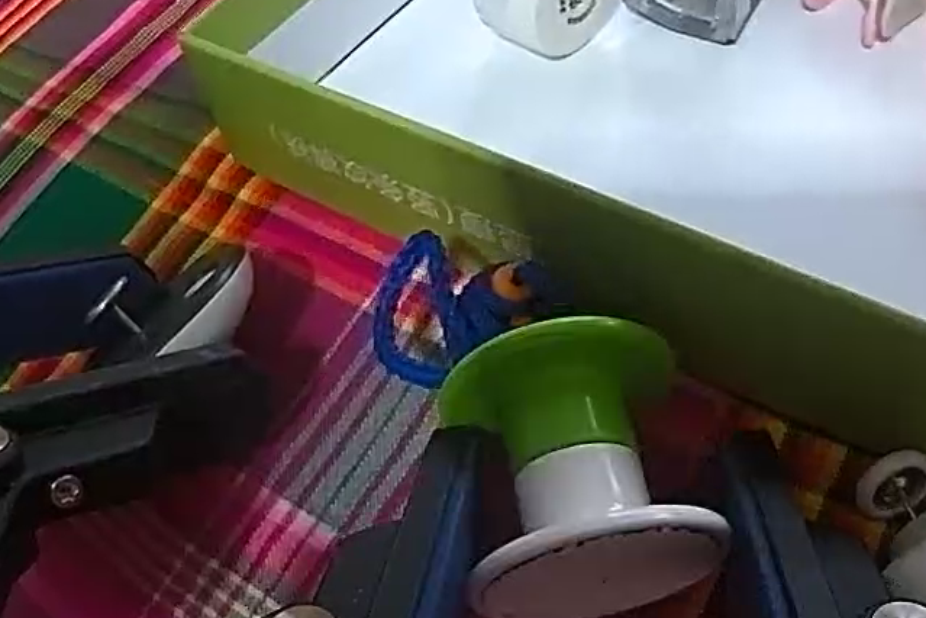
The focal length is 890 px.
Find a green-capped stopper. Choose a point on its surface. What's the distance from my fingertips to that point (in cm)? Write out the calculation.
Where the fingertips would meet: pixel (598, 477), depth ≈ 12.9 cm
Green-capped stopper: pixel (552, 382), depth ≈ 11.2 cm
Forward = object depth − fingertip depth = 11.2 − 12.9 = -1.7 cm
Right of the fingertips ≈ -0.6 cm
Down from the fingertips ≈ -1.7 cm
Total distance = √(forward² + right² + down²) = √((-1.7)² + (-0.6)² + (-1.7)²) = 2.5 cm
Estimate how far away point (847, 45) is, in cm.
18.9
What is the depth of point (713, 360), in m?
0.132
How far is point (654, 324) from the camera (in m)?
0.133
